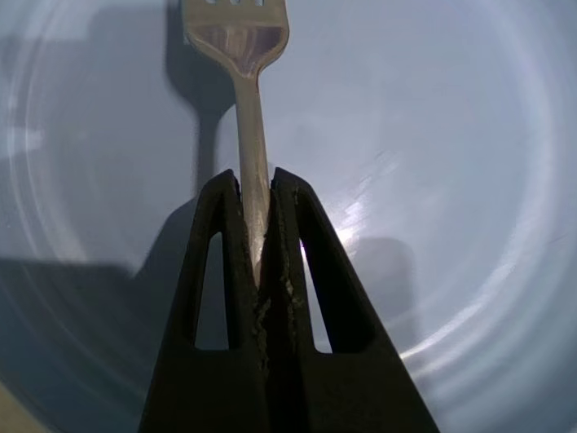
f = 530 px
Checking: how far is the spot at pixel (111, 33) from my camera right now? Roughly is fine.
14 centimeters
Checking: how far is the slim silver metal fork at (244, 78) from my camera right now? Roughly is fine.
13 centimeters
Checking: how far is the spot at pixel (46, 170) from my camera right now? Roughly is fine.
13 centimeters
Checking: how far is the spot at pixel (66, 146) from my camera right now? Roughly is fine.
13 centimeters
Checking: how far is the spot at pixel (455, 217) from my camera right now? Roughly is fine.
15 centimeters
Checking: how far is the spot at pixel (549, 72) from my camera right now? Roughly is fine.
16 centimeters
